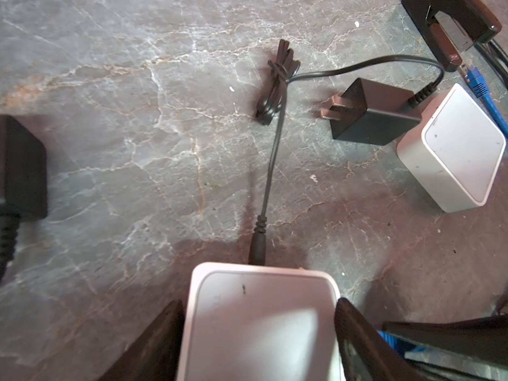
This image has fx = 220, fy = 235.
1. If a detector's box for the boxy matte black adapter seen at (376, 113) landed squarely on the switch seen at (263, 343), is the box displaced to the right or left of where it belongs?
Left.
2. Printed on a clear overhead transparency and flipped over, which side of the boxy matte black adapter seen at (376, 113) would the thin black power lead seen at (270, 165) show up on, left or right?
Right.
3. Suppose a cable pulls the boxy matte black adapter seen at (376, 113) and the switch seen at (263, 343) toward the lens at the same speed. Does the boxy matte black adapter seen at (376, 113) arrive first?
No.
4. Does a band rising from the image's bottom edge touch the thin black power lead seen at (270, 165) before it touches the switch seen at (263, 343)?
No.
